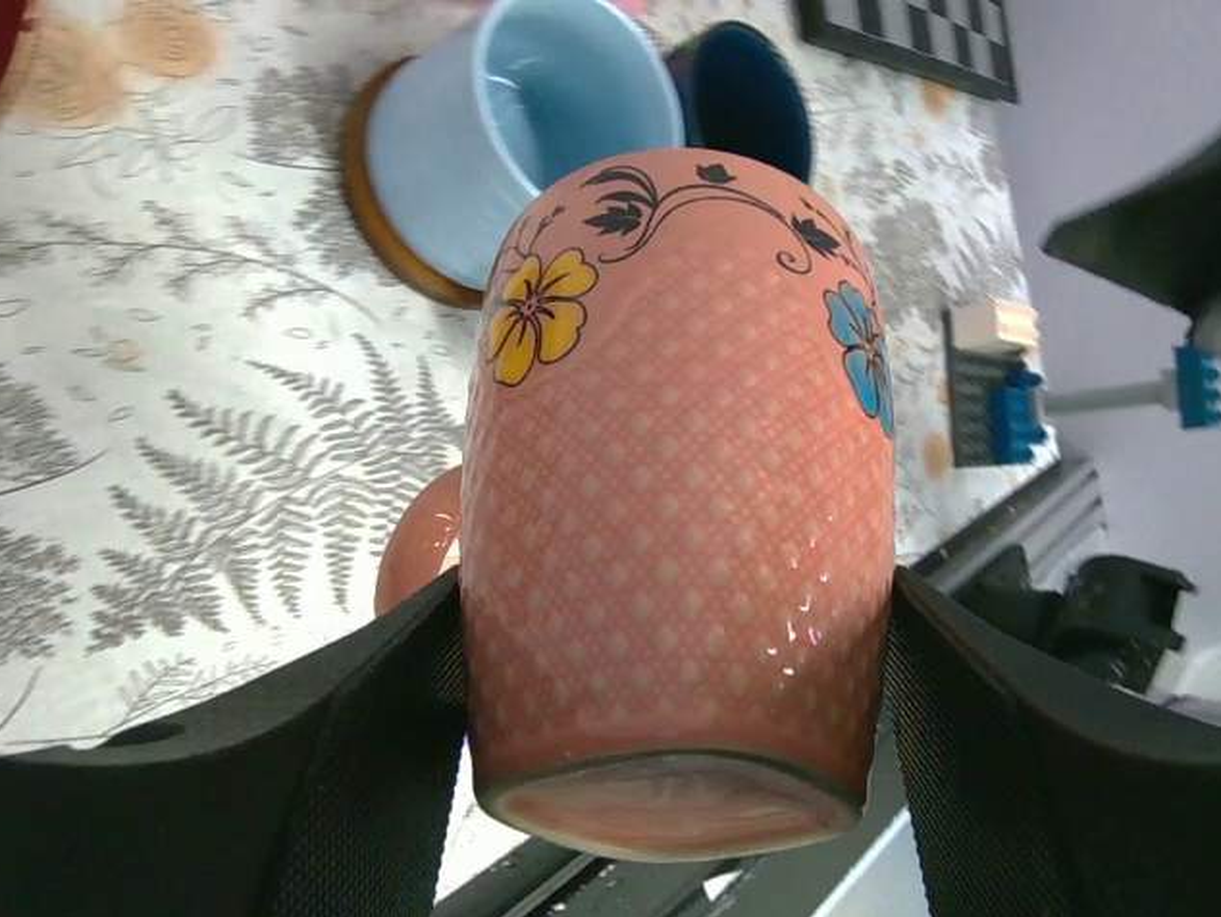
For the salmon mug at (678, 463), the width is 65 mm.
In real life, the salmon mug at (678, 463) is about 118 mm long.
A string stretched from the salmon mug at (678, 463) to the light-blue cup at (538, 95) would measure 312 mm.
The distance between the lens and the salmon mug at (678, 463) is 109 mm.
